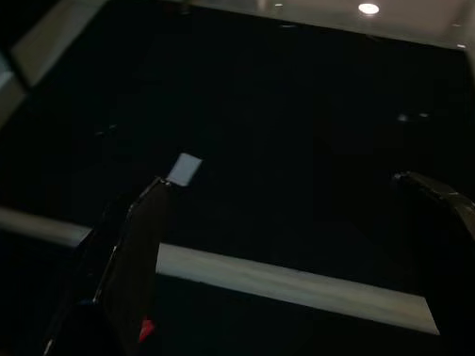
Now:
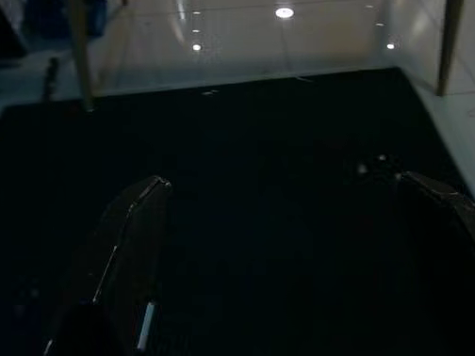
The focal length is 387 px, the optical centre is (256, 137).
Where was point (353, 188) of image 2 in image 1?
[390, 131]
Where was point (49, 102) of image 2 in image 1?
out of view
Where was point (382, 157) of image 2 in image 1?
[423, 115]
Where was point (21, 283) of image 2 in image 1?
[101, 119]
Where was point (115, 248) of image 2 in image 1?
on the gripper
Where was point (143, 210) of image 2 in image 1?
on the gripper
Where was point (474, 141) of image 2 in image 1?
out of view
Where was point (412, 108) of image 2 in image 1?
[465, 86]
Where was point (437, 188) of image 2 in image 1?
on the gripper
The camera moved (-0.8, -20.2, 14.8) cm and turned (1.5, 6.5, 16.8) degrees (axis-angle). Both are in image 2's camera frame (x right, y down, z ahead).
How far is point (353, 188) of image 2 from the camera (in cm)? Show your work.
In image 1: (390, 131)
Lens distortion: small
Without the rotation = (390, 131) rotated by (-1.5, -6.5, -16.8) degrees = (337, 110)
Disparity in y = 110 - 188 = -78 px
Pixels from centre = 110 - 137 = -27 px
Depth = (focal length * move down - pixels from centre * move ahead) / disparity = (387 * (-20.2) - (-27) * 14.8) / (-78) = (-7817.4 - (-399.6)) / (-78) = -7417.8 / (-78) = 95.1 cm
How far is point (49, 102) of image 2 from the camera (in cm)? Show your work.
In image 1: out of view, so can't triangulate
Depth ~ 119.2 cm
